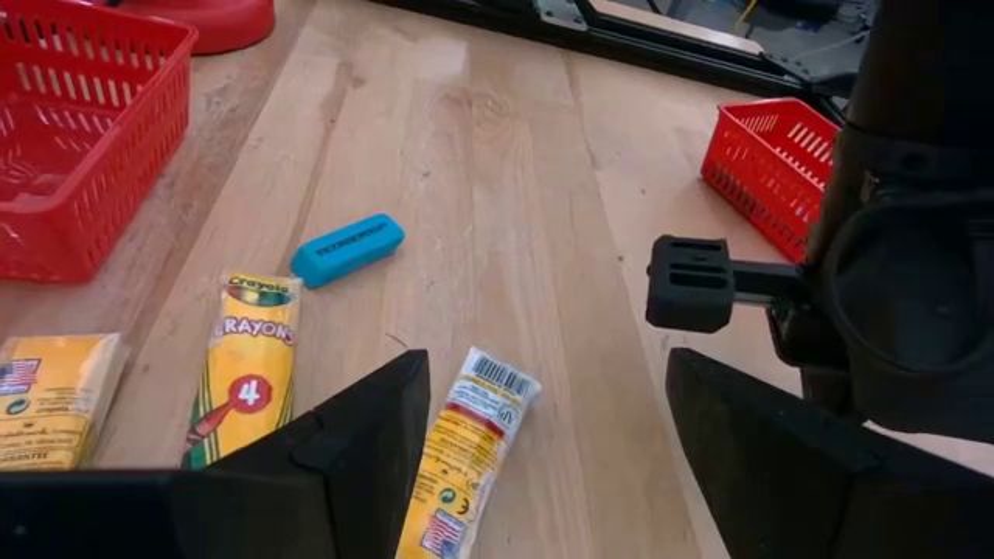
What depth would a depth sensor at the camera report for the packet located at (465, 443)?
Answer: 19.3 cm
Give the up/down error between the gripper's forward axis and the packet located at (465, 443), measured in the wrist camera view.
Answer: down 6.9 cm
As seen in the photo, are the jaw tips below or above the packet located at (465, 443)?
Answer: above
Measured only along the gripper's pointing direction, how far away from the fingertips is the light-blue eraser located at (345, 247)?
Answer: 14.8 cm
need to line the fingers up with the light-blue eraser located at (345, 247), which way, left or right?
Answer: left
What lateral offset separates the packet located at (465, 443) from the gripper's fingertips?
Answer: left 2.4 cm
